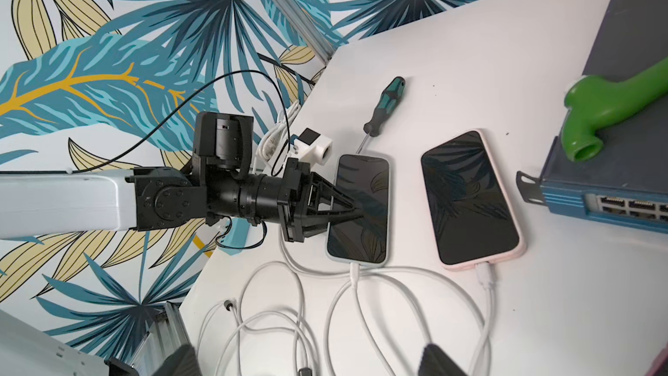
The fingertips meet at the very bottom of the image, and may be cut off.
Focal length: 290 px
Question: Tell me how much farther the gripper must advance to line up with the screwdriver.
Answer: Projected onto the approach axis, the distance from the fingertips to the screwdriver comes to 41.2 cm.

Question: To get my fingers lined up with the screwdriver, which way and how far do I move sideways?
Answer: In the left-right direction, the screwdriver is displaced from the claw by 13.1 cm to the right.

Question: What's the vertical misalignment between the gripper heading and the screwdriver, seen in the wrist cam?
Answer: According to the wrist camera, the screwdriver sits relative to the claw's center line at 1.2 cm up.

